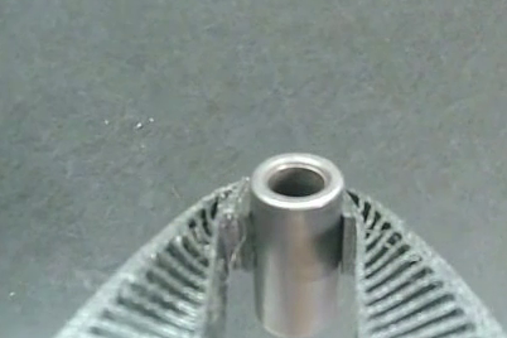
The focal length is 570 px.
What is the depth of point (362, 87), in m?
0.262
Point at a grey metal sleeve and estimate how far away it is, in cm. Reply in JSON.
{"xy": [295, 240], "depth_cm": 12.0}
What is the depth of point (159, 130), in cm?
22.5
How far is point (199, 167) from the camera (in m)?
0.228
